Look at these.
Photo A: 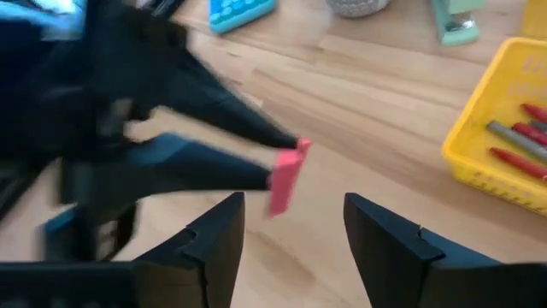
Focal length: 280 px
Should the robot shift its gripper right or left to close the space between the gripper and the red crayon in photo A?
right

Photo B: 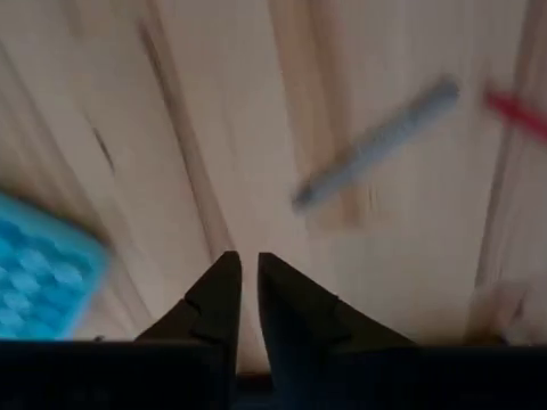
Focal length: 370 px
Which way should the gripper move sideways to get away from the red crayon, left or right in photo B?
left

